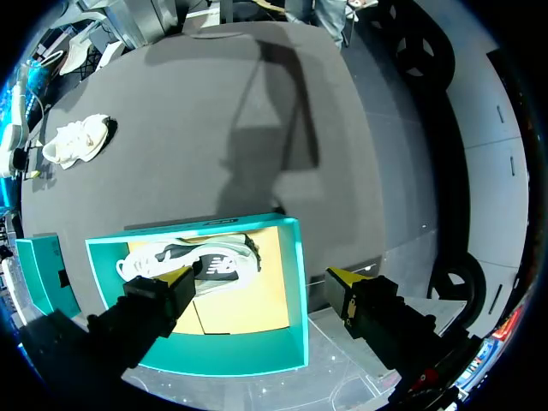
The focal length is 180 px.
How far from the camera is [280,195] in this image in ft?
1.229

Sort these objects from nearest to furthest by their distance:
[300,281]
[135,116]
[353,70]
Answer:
[300,281]
[135,116]
[353,70]

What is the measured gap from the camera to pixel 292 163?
378 mm

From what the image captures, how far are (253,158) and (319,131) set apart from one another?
0.552ft

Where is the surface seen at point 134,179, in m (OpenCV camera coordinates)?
(-0.312, -0.060, 0.336)

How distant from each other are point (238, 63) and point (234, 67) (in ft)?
0.055

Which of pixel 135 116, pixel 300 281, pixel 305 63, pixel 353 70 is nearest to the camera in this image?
pixel 300 281

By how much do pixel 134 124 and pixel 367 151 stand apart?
60.4cm

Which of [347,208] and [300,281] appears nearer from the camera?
[300,281]

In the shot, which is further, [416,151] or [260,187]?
[416,151]

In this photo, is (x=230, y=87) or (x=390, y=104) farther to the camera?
(x=390, y=104)

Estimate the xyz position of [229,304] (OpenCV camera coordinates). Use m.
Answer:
(-0.085, 0.222, 0.356)

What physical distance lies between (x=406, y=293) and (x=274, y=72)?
217.5 centimetres

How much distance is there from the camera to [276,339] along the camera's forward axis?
0.330 m

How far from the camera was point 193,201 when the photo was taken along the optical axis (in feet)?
1.160

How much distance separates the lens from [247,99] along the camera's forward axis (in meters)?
0.365

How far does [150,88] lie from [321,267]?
63.4 cm

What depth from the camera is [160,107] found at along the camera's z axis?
0.340 meters

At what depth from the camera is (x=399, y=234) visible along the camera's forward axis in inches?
51.03

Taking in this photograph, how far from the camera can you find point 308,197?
0.382 m

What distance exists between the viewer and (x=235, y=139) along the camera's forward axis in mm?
363

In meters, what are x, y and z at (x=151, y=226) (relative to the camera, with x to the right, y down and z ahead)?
(-0.257, 0.048, 0.342)

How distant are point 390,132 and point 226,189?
162.6cm
